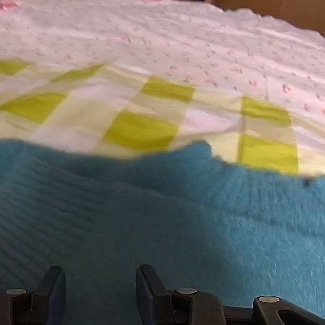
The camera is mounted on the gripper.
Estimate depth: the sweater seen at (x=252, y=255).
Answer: 0.199 m.
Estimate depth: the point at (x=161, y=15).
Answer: 0.833 m.
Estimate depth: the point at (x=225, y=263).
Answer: 0.191 m.
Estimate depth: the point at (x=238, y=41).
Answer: 0.706 m.
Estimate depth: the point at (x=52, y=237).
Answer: 0.184 m.
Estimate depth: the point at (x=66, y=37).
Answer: 0.626 m.
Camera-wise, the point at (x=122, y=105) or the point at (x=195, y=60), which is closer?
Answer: The point at (x=122, y=105).
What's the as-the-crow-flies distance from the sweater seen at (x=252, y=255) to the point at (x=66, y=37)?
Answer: 0.550 m.
